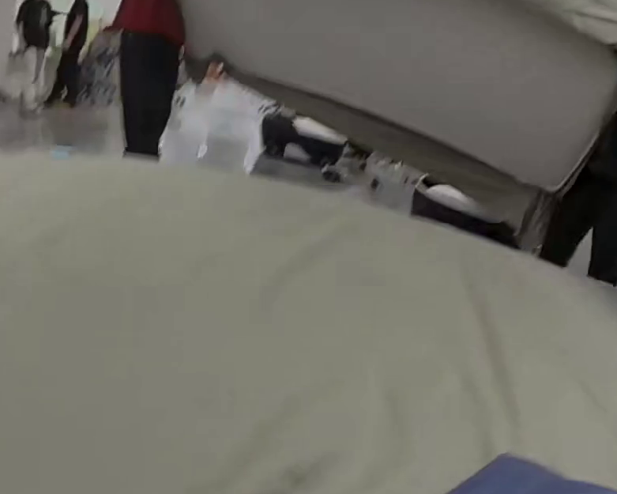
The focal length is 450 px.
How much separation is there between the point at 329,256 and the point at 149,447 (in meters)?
0.398

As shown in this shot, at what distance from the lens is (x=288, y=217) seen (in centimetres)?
71.1

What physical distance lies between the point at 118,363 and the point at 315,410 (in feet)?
0.470

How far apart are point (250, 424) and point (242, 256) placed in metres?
0.276

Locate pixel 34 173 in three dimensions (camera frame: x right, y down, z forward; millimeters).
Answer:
(-468, -160, 702)

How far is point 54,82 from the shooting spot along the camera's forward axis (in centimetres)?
591.9

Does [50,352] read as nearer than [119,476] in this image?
No

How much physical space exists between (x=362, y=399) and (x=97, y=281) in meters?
0.261

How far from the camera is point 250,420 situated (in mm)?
267

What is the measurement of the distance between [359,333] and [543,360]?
0.258 m

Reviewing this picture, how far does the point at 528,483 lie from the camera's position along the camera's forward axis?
24.5cm

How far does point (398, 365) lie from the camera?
14.95 inches

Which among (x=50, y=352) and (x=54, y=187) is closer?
(x=50, y=352)

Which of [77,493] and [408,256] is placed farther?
[408,256]

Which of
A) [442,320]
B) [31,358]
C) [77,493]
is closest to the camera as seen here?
[77,493]

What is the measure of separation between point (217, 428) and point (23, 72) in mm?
7468

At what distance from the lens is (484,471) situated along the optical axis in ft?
0.891

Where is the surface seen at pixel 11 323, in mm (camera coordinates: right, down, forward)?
(-231, 47, 297)

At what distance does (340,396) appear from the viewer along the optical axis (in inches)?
12.49

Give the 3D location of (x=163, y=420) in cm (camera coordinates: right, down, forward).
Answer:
(-8.7, 10.3, 24.6)

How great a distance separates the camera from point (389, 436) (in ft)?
0.948

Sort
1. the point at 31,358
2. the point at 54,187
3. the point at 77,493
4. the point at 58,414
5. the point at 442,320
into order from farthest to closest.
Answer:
1. the point at 54,187
2. the point at 442,320
3. the point at 31,358
4. the point at 58,414
5. the point at 77,493

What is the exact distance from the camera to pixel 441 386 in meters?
0.369
